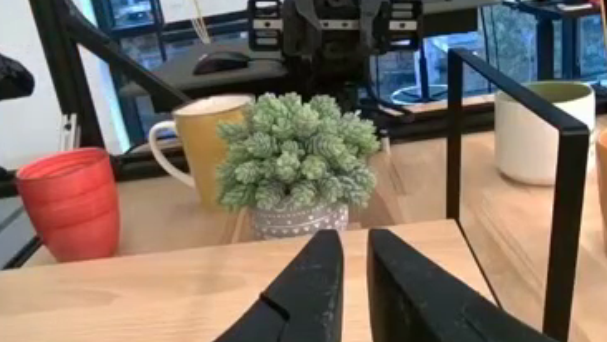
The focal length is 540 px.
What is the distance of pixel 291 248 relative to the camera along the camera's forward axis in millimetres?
424

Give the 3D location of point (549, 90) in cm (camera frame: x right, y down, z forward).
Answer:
(27.1, -8.9, 58.5)

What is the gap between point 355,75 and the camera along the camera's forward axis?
0.708 m

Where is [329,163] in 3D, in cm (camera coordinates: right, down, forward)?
(2.2, -0.7, 45.2)

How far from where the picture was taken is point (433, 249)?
0.390 m

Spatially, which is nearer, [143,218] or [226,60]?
[143,218]

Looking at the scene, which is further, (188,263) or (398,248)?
(188,263)

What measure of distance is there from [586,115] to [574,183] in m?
0.360

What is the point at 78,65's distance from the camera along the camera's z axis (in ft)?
2.360

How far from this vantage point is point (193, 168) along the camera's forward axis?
60.8cm

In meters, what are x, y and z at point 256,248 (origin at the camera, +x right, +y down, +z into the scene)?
(-0.038, 0.061, 0.433)

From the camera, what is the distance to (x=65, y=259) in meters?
0.535

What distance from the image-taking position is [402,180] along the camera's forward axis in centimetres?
63.0

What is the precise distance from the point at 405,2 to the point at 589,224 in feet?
0.921

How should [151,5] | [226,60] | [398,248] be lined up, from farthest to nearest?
[151,5], [226,60], [398,248]

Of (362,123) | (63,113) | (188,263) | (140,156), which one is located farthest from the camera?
(140,156)

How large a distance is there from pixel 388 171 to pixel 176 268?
1.048 ft

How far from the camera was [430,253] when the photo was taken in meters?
0.386

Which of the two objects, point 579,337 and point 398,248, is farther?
point 579,337

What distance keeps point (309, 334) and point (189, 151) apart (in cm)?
55.1

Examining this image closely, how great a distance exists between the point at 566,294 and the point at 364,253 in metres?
0.179

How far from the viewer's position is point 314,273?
0.083 meters

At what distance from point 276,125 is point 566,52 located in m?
3.466
